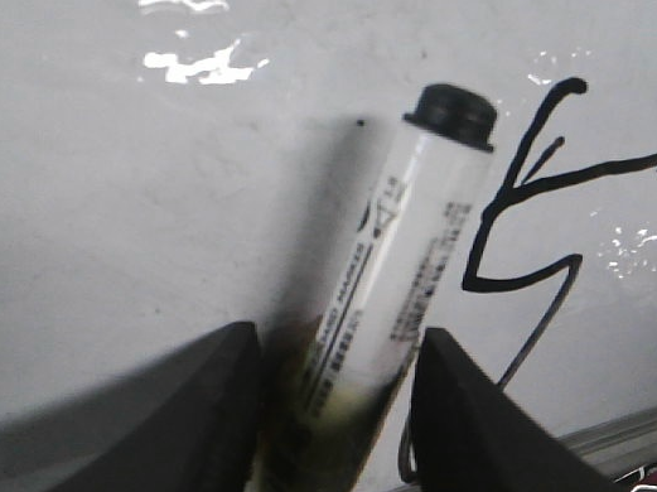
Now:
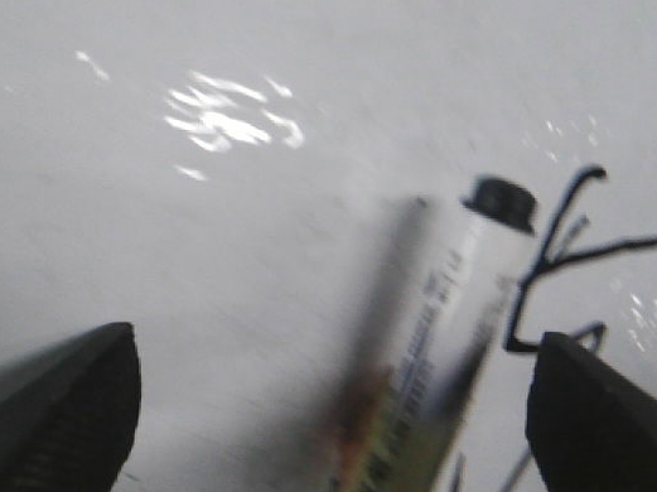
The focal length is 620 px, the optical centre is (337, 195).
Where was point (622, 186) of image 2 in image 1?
[605, 101]
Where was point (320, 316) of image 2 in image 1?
[236, 260]
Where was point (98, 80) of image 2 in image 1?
out of view
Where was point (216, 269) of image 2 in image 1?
[92, 209]
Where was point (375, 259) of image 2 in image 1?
[302, 192]
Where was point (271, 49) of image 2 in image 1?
out of view
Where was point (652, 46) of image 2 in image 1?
out of view
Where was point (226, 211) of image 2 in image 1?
[96, 136]
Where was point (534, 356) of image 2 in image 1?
[497, 295]
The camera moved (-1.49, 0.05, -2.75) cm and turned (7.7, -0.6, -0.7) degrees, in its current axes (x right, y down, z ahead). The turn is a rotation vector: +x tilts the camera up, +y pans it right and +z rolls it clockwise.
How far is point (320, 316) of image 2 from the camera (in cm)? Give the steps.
Same point in image 1: (236, 260)
Lens distortion: small
With the camera's turn undone = (236, 260) rotated by (-7.7, 0.6, 0.7) degrees = (239, 345)
Disparity in x = 239 - 320 = -81 px
Pixels from centre = 239 - 337 = -98 px
Depth = (focal length × move right - pixels from centre × move ahead) / disparity = (620 × (-1.49) - (-98) × (-2.75)) / (-81) = (-923.8 - 269.5) / (-81) = -1193.3 / (-81) = 14.7 cm
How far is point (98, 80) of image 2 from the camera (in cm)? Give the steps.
Same point in image 1: out of view, so can't triangulate
Depth ≈ 11.3 cm
